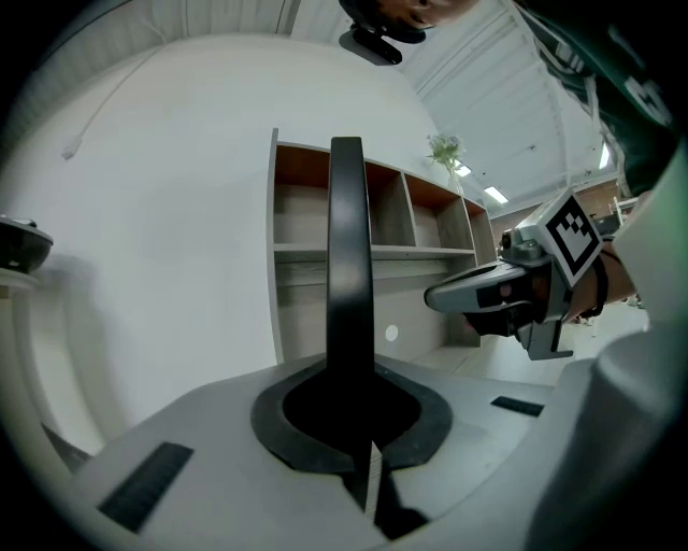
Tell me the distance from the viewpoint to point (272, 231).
236 mm
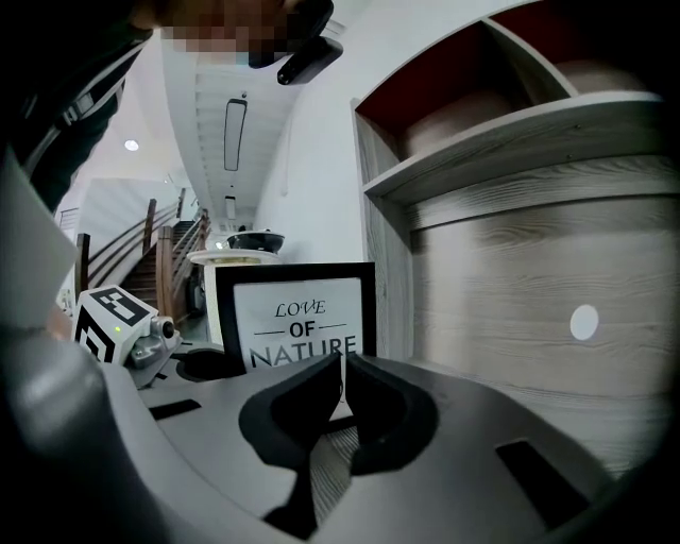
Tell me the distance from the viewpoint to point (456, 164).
162 mm
